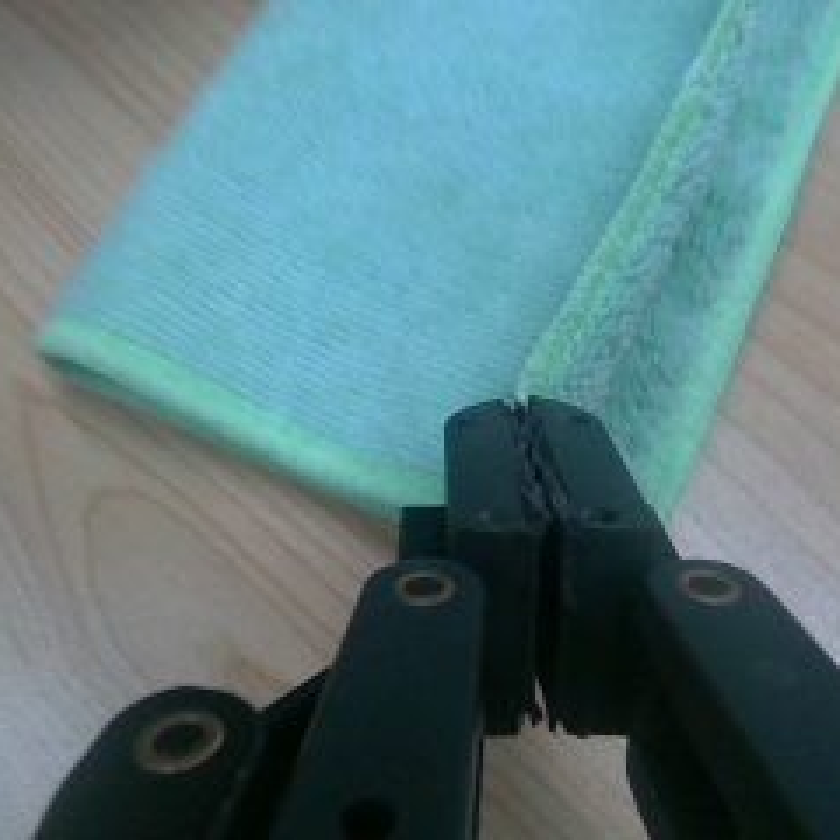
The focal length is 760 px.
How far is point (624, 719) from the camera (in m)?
0.077
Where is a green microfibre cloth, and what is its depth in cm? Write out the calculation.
Position in the image: (453, 211)
Edge pixels: (89, 257), (771, 257)
Span in pixels = 771 − 89 = 682 px
Real span ≈ 14.2 cm
Distance from the camera = focal length × real span / span in pixels = 760 × 14.2 / 682 = 15.8 cm
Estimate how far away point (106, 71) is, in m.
0.187
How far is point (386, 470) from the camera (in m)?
0.136
